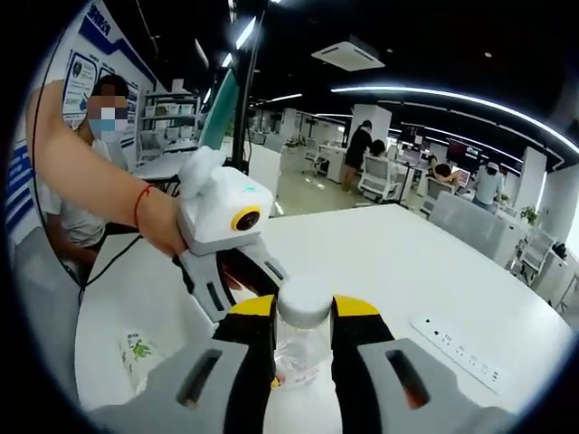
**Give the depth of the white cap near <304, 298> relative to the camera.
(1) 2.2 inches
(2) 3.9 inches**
2

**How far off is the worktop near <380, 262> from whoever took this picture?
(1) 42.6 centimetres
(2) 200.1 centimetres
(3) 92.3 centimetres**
1

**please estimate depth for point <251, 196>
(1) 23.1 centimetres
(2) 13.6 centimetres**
2

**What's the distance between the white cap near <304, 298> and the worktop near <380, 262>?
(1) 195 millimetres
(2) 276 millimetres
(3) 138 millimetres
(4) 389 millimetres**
4

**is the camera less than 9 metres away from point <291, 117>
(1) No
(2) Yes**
2

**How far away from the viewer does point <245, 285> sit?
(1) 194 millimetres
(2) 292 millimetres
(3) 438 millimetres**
1

